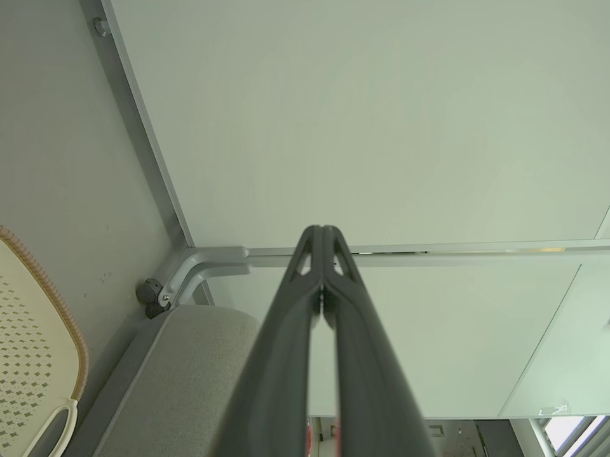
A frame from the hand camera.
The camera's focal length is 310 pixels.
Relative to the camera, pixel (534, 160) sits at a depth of 69 cm.
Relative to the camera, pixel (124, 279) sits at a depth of 74 cm.
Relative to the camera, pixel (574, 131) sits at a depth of 64 cm.
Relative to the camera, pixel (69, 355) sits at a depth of 44 cm.
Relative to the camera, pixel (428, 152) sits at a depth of 71 cm.
